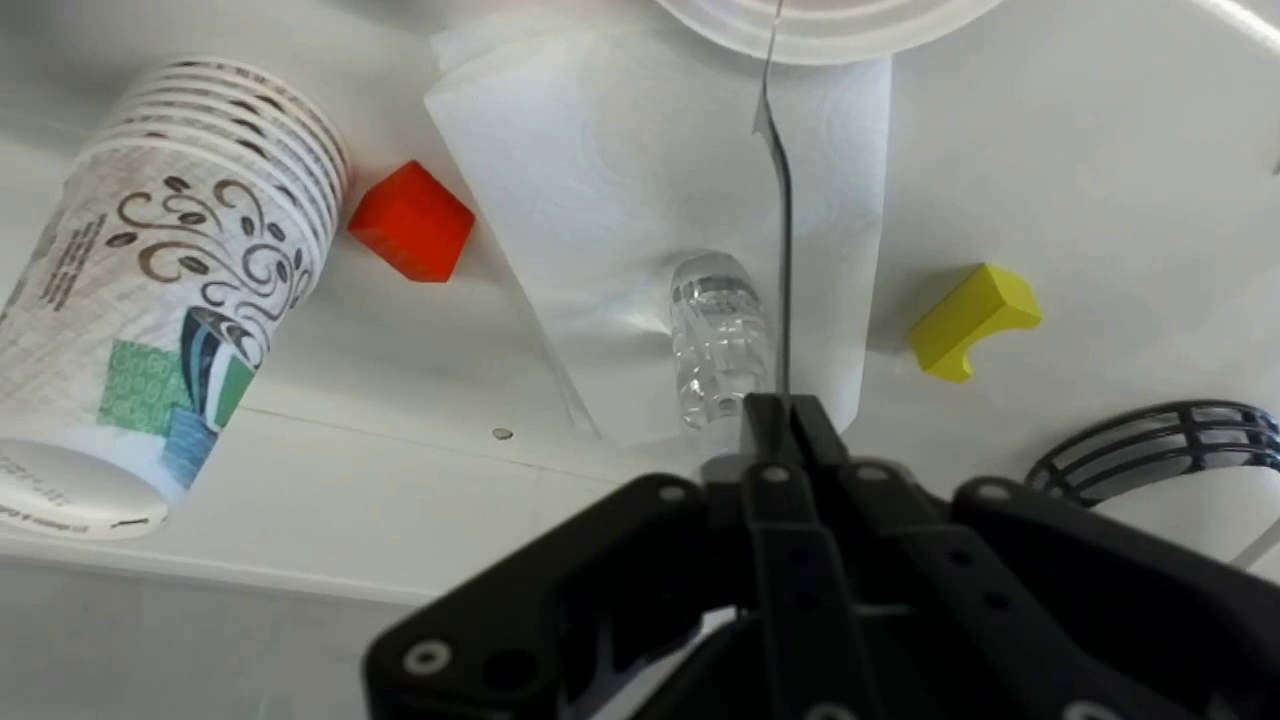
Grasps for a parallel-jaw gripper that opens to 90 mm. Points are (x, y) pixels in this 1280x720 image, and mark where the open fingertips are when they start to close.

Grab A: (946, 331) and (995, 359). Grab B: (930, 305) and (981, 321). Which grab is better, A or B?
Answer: B

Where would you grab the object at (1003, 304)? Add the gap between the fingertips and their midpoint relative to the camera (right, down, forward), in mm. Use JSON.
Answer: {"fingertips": [[944, 282], [1049, 295]], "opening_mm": 61, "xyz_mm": [186, -39, 388]}

